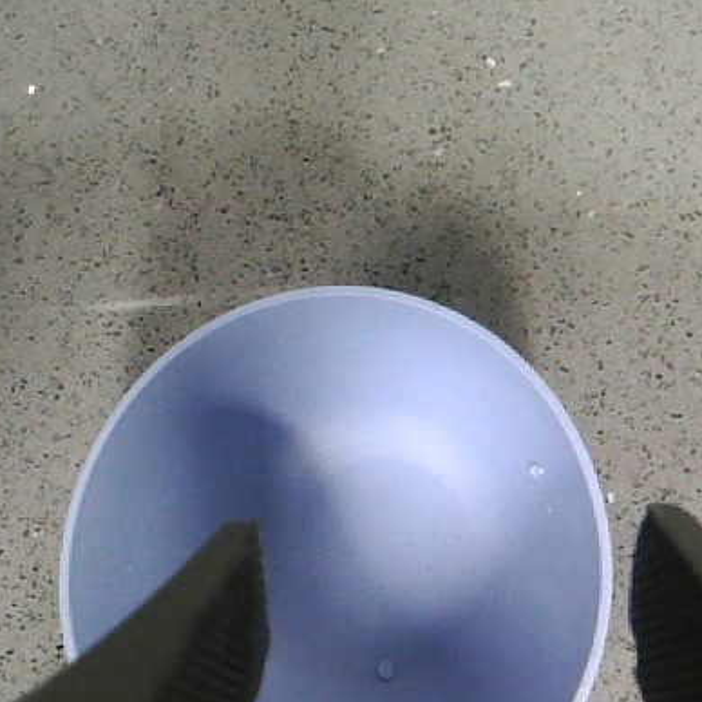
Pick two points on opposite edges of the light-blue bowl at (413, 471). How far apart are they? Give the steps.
Real size ≈ 14.7 cm
Edge pixels: (66, 540), (608, 540)
Size in pixels = 608 - 66 = 542 px
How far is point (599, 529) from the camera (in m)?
0.223
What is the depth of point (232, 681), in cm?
9.7
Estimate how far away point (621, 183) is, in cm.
32.2
